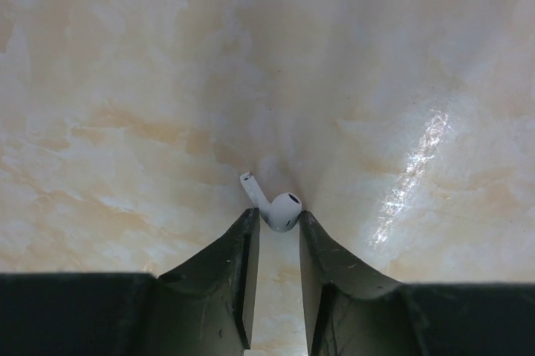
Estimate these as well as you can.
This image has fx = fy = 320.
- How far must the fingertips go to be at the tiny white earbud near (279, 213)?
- Roughly 0.4 cm.
